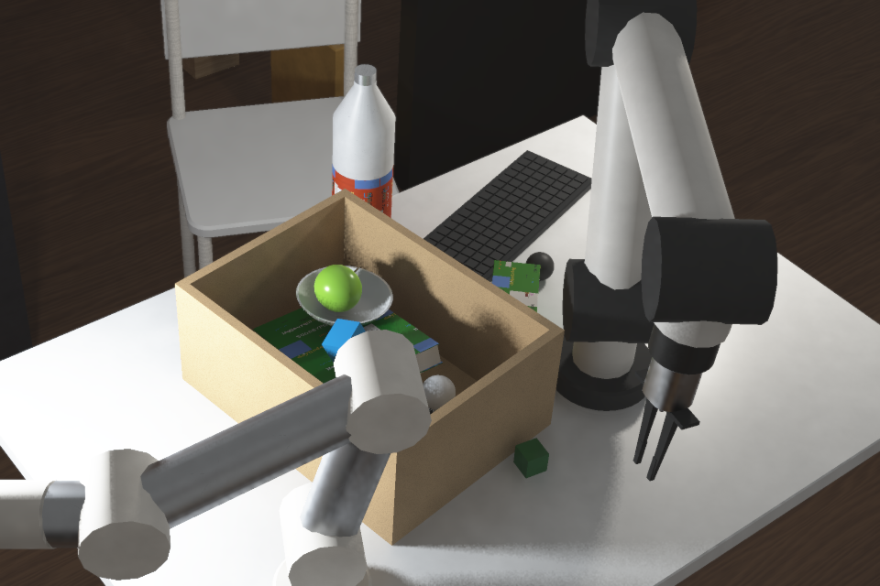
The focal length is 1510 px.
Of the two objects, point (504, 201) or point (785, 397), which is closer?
point (785, 397)

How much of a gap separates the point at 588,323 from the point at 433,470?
0.29 metres

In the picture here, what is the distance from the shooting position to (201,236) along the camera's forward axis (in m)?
3.03

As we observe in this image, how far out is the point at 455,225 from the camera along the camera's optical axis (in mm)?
2303

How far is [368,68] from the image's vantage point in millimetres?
2082

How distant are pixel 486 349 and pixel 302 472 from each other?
298 mm

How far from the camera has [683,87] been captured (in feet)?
5.64

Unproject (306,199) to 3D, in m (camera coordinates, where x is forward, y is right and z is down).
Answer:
(3.099, -0.273, -0.192)

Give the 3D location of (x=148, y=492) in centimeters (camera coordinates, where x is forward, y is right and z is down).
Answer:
(147.2, -28.3, 19.4)

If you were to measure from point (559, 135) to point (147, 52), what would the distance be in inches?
83.38

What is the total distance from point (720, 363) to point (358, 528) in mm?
684

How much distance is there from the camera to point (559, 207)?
235.7 cm

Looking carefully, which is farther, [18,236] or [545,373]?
[18,236]

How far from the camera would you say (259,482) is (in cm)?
151.2

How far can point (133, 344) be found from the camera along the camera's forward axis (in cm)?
209.0

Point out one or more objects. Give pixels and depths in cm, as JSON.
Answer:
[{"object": "block", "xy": [531, 458], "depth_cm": 192.6}]

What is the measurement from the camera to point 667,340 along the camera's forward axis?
160.1 cm

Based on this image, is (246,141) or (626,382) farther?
(246,141)
